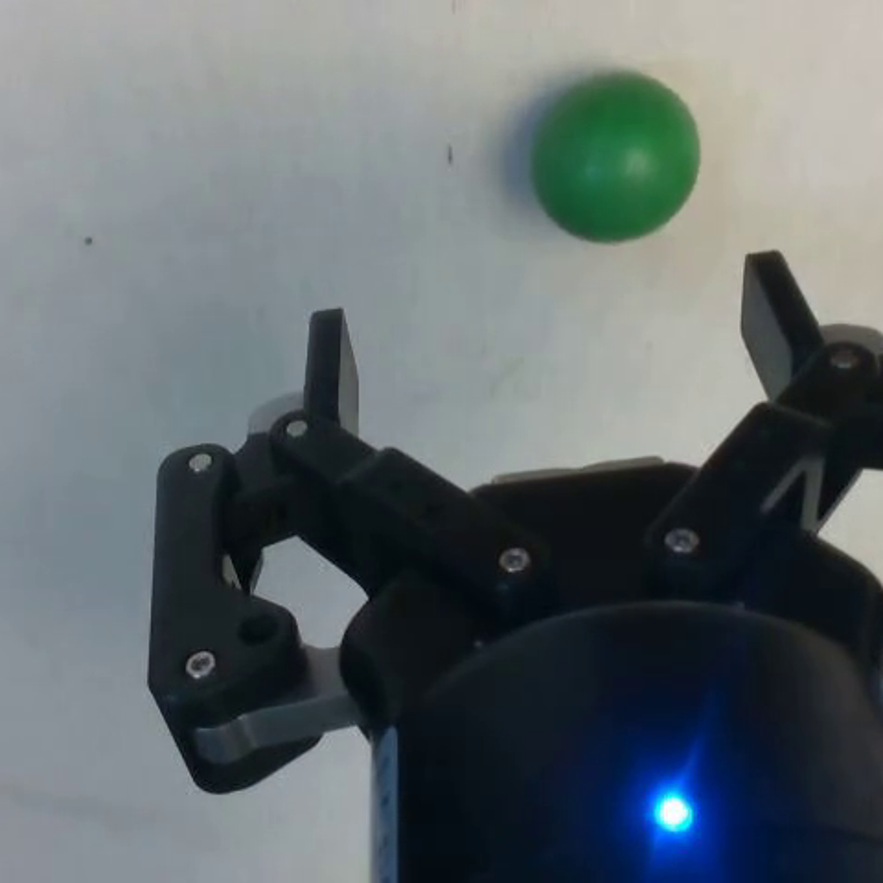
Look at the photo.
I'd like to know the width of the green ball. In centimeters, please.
4.3 centimetres
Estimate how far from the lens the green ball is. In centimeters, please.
28.3 centimetres
